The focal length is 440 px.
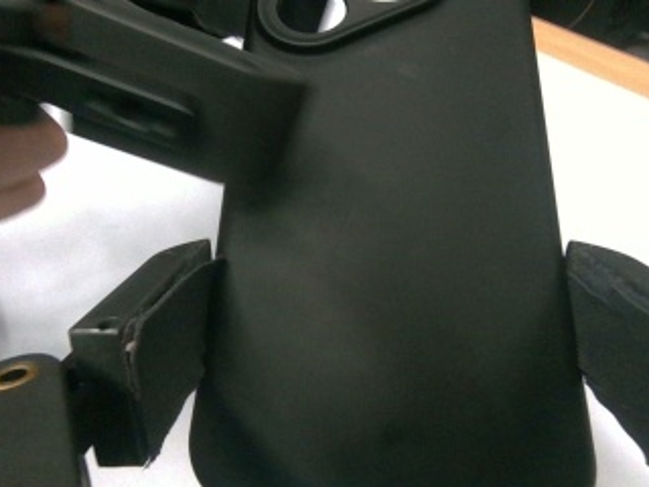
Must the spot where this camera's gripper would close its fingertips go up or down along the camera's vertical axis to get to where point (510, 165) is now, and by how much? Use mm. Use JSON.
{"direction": "up", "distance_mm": 22}

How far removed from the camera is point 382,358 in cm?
8.7

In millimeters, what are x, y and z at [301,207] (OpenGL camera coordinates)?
(-5, 7, -92)

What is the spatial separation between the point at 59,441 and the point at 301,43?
8.2 cm

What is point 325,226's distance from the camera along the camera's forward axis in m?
0.091

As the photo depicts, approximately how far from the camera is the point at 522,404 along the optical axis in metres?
0.084

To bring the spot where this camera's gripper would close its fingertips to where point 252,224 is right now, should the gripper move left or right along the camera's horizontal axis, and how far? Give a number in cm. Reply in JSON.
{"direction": "left", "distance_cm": 2.8}

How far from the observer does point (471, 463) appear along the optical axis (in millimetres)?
84

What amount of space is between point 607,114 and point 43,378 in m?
0.405

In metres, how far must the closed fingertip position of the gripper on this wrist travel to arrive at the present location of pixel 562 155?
0.270

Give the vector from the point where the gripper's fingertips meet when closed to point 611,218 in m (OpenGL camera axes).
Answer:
(0.171, 0.023, -0.163)

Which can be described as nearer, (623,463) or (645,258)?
(623,463)

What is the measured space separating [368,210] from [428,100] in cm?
2.6

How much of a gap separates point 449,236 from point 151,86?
5.9 centimetres

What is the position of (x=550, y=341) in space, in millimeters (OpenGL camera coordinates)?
(44, -19, -84)

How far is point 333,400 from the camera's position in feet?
0.286

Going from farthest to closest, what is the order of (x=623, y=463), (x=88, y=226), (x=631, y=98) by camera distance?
(x=631, y=98) > (x=88, y=226) > (x=623, y=463)

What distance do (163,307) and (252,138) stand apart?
1.28 inches

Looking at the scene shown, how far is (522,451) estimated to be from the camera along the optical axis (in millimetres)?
83

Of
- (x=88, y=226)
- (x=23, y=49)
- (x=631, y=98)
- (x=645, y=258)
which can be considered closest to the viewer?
(x=23, y=49)

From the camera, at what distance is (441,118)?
0.090m

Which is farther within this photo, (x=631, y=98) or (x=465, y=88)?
(x=631, y=98)

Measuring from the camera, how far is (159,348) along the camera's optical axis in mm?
75

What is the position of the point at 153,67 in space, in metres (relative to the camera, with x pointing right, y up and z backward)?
(-0.026, 0.027, -0.068)

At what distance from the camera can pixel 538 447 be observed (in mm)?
83

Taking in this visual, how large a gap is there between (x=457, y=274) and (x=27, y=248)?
0.983 ft

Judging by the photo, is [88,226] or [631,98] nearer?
[88,226]
